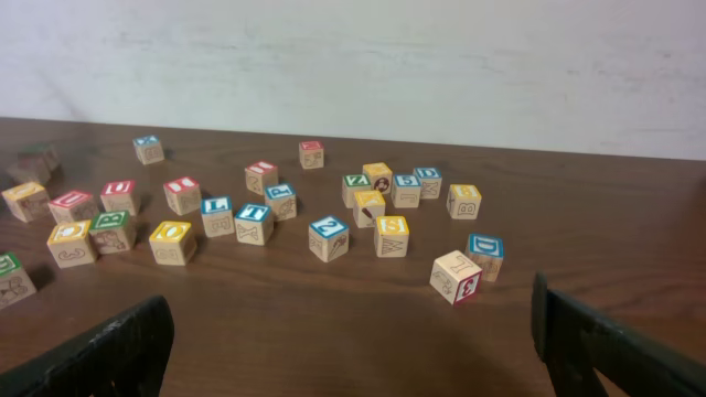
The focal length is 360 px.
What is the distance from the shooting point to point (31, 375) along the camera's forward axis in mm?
58

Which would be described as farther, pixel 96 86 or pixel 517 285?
pixel 96 86

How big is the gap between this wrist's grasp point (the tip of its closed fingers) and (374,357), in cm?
19.3

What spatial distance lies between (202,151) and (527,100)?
1.701 ft

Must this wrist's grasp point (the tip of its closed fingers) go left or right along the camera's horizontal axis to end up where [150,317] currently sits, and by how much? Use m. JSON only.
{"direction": "left", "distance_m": 0.047}

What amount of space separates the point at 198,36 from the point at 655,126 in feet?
2.444

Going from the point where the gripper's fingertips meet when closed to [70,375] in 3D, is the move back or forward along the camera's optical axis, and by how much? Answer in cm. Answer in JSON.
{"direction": "back", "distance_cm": 3.4}

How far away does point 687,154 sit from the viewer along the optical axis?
23.42 inches

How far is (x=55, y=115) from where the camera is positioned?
2.100ft

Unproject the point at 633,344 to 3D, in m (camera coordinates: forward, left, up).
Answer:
(0.066, -0.053, -0.028)

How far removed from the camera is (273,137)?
610 mm

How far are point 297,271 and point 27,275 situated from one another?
22.6cm

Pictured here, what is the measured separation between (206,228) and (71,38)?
18.09 inches

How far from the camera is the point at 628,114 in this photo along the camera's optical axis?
56.7cm

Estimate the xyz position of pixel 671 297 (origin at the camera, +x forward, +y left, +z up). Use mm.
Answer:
(329, -299, -93)

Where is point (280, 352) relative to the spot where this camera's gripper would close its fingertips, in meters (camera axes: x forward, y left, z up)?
(0.174, 0.052, -0.082)

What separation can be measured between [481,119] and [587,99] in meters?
0.163

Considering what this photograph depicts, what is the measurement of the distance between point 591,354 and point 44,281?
0.410 metres

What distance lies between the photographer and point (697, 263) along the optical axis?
37.2 centimetres

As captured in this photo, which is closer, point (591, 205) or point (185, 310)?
point (185, 310)

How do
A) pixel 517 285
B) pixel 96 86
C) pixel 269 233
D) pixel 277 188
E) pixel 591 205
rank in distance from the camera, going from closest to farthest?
pixel 517 285
pixel 269 233
pixel 277 188
pixel 591 205
pixel 96 86

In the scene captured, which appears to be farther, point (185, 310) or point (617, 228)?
point (617, 228)

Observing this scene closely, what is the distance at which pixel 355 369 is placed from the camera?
0.847 ft

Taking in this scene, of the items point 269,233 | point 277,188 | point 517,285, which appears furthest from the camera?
point 277,188

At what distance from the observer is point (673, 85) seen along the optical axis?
1.773ft

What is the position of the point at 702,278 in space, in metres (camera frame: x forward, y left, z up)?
(0.351, -0.348, -0.080)

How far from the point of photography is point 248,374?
0.829 ft
